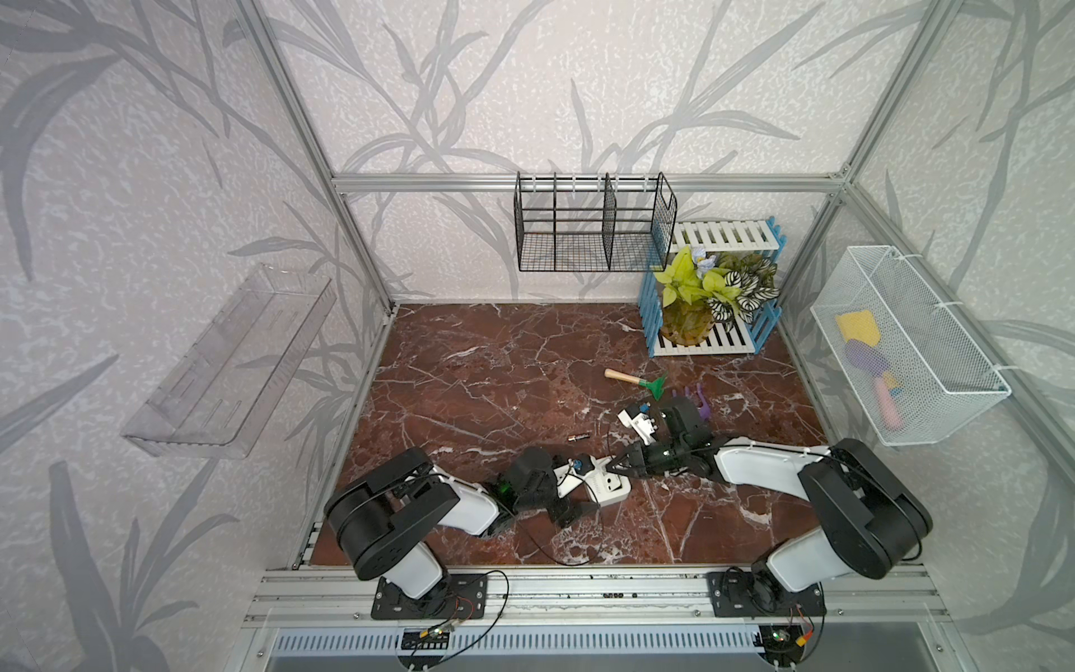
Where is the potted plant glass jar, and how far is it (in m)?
(705, 292), 0.917 m
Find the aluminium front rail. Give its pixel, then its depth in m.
(518, 596), 0.766 m
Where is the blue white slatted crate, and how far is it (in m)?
(746, 334), 1.134 m
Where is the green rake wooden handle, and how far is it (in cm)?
(655, 385), 104.5 cm
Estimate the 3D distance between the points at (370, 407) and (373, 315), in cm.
32.9
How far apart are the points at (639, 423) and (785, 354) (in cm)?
54.2
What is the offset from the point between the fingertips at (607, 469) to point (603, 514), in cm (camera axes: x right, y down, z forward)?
-0.7, 9.3, -0.3
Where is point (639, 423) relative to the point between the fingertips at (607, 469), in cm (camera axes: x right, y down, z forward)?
6.4, -9.7, -1.1
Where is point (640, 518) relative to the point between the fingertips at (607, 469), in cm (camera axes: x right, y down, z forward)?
6.7, 9.8, -0.7
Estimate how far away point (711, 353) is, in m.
1.108
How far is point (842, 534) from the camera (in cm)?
46.1
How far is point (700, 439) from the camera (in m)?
0.734
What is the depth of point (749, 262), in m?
1.009
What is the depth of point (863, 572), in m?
0.459
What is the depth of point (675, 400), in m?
0.768
